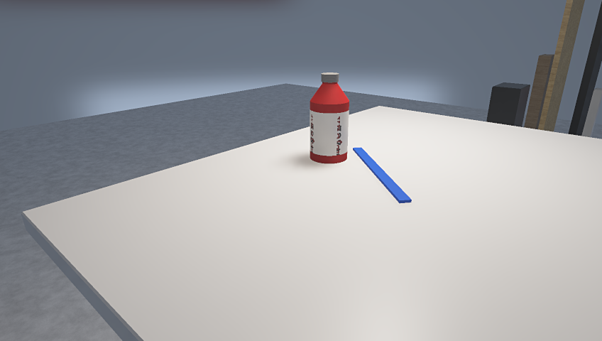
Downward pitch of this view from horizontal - 21°
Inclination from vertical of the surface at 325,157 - 1°
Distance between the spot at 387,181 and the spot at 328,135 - 0.135 meters
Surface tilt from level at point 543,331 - 0°
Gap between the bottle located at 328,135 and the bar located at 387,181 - 0.022 meters
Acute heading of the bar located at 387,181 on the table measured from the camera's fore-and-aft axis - 8°
